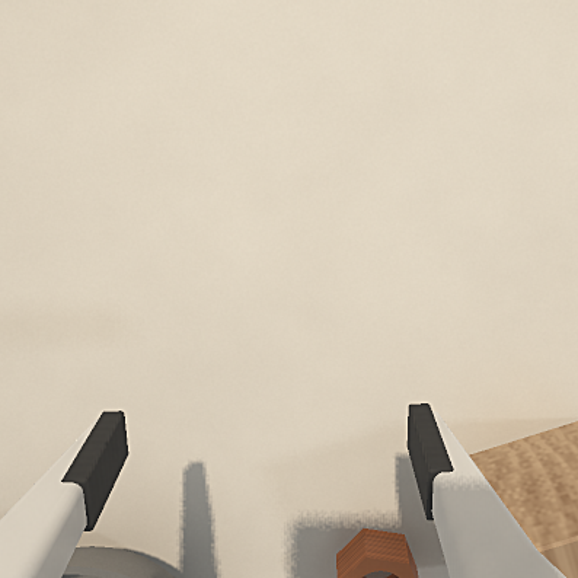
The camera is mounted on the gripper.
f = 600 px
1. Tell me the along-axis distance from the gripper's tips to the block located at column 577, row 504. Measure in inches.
Approx. 0.8 in
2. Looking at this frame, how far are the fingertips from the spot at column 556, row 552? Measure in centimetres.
Approx. 8.9 cm
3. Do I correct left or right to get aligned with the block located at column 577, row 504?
Right
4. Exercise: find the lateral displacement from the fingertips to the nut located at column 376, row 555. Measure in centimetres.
3.1 cm right
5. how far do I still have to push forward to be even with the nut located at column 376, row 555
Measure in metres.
Approx. 0.045 m
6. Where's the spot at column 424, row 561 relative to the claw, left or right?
Right
